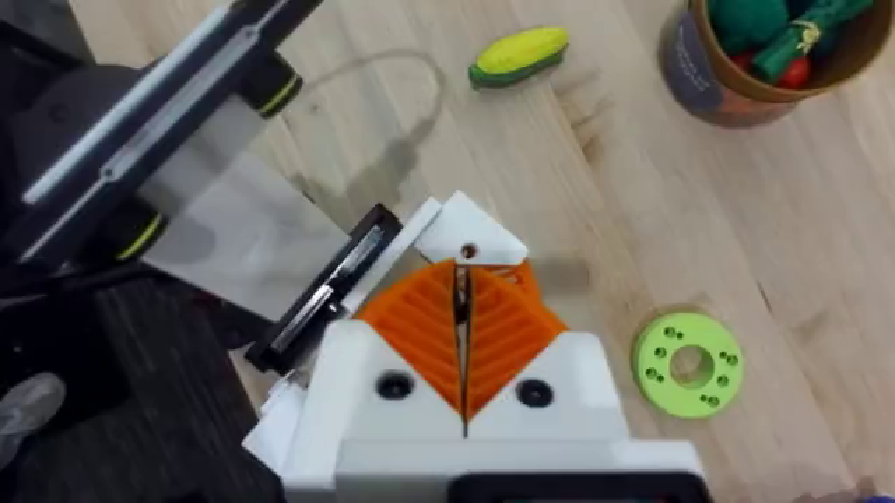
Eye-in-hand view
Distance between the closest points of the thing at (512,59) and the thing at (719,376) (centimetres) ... 23
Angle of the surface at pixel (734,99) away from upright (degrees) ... 4
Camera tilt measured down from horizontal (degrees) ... 90
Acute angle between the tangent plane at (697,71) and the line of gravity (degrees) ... 3
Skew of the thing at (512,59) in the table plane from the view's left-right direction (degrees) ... 25
